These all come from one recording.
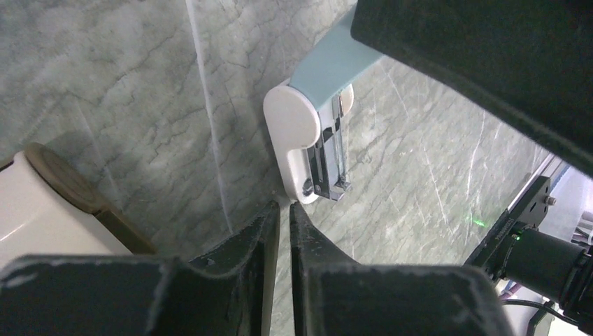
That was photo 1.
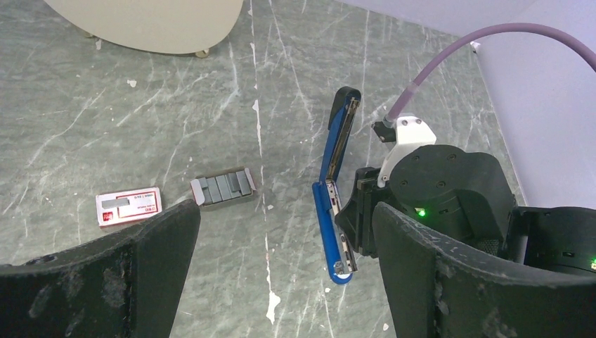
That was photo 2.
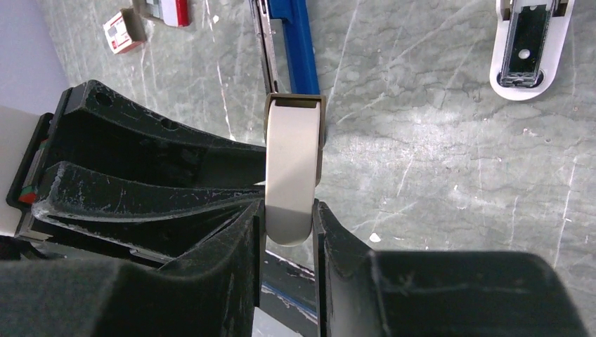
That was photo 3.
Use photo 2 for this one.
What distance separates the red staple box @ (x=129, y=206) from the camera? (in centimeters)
35.5 cm

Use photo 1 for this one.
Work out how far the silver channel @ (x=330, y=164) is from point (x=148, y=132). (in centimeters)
7.3 cm

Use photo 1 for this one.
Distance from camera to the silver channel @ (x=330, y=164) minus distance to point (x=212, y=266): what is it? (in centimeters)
6.2 cm

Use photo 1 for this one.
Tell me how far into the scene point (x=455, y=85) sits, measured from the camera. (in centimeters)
6.5 cm

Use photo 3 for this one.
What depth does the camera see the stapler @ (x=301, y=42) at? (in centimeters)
22.4 cm

